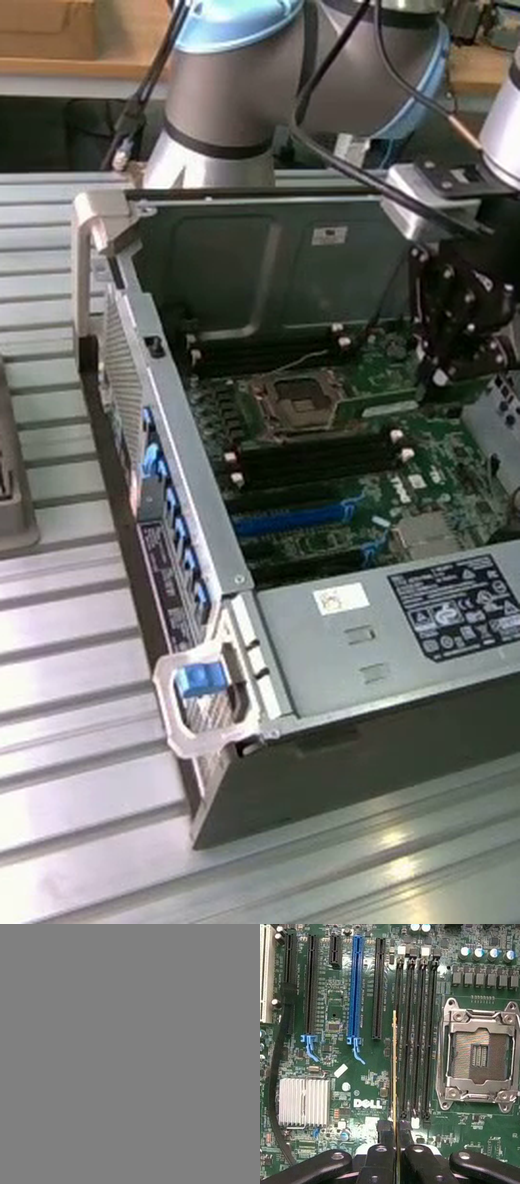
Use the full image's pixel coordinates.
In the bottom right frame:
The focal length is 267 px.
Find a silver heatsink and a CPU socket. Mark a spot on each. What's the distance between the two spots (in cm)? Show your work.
Silver heatsink: pixel (304, 1101), depth ≈ 24.2 cm
CPU socket: pixel (479, 1051), depth ≈ 24.3 cm
Difference across the image ≈ 16.5 cm
Depth difference = 24.3 − 24.2 = 0.1 cm
Distance = √(difference across the image² + depth difference²) = √(16.5² + 0.1²) = 16.5 cm
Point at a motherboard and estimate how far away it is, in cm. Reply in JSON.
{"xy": [369, 1085], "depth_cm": 24.8}
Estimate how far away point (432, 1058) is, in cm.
24.5
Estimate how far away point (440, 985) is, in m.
0.24
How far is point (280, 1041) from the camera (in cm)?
23.6
